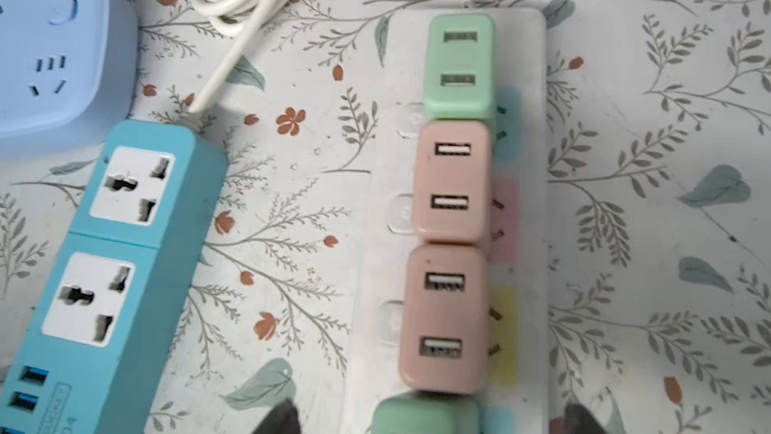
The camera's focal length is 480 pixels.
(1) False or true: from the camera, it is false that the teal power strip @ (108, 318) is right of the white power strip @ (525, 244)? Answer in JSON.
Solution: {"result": "true"}
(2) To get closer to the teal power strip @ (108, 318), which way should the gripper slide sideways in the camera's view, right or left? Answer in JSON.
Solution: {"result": "left"}
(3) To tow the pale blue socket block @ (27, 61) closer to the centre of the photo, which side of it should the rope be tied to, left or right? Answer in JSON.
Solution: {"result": "right"}
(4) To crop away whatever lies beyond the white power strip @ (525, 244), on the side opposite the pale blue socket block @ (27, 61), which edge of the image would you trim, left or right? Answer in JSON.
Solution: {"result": "right"}
